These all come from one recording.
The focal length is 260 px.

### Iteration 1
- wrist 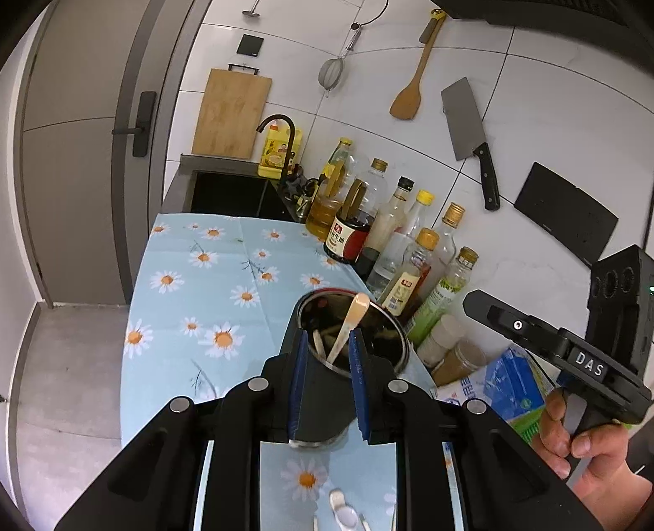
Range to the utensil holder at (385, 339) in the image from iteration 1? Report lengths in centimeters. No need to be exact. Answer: 24 centimetres

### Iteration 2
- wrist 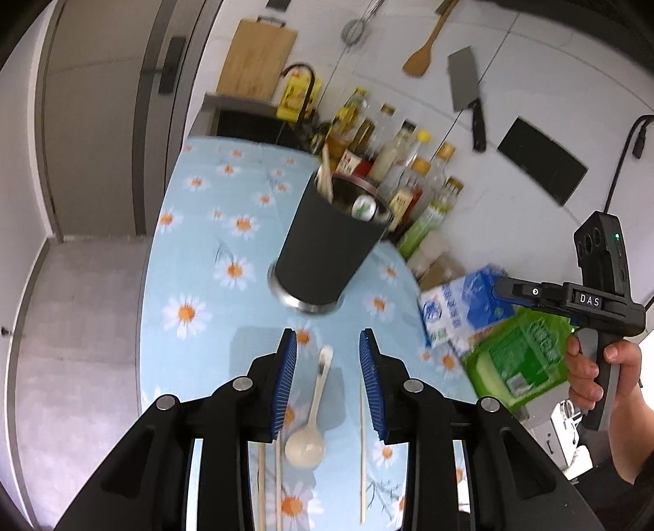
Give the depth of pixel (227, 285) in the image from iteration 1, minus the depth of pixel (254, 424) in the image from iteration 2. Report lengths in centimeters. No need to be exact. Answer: 37 centimetres

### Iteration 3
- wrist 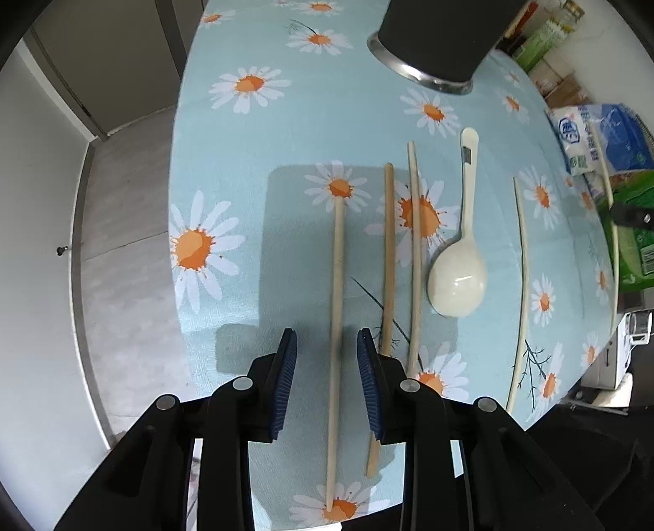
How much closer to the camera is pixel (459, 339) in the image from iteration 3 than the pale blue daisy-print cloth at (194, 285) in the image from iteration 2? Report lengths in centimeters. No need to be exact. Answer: 17 centimetres
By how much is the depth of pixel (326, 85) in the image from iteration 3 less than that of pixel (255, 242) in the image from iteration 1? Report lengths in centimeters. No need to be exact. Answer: 42 centimetres

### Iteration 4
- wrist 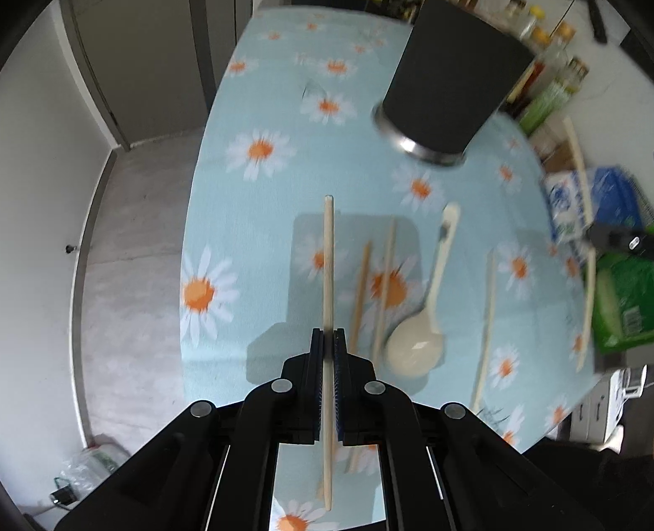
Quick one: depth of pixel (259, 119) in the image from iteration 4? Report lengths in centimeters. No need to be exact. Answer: 22 centimetres
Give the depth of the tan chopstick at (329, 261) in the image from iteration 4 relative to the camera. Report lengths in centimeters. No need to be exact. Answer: 13 centimetres
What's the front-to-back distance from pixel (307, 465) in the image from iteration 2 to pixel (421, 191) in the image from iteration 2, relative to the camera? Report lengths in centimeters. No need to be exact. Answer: 28 centimetres
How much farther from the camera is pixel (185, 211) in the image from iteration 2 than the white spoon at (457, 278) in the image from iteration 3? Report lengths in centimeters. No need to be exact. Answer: 25 centimetres
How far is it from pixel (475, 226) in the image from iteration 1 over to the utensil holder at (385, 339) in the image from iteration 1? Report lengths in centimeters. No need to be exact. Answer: 30 centimetres
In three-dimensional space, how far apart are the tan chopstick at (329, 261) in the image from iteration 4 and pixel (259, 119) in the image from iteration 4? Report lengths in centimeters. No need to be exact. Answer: 18 centimetres
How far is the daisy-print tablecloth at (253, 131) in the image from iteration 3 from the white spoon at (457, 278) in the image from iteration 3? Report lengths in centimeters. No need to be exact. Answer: 16 centimetres
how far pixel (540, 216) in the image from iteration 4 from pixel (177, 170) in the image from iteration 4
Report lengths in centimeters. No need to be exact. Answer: 151 centimetres
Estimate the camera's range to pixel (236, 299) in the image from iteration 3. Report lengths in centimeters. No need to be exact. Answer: 13 centimetres
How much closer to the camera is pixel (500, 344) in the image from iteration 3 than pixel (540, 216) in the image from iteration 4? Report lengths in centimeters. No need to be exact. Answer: 11 centimetres
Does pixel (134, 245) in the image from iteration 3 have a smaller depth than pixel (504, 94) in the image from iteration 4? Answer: No
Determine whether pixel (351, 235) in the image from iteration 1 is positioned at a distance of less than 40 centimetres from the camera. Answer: No
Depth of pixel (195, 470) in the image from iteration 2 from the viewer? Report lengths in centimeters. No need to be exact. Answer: 16 centimetres
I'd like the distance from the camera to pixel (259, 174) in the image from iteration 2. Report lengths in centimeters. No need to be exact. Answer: 57 centimetres
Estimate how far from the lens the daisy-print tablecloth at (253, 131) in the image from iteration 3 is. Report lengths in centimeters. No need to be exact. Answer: 15 centimetres
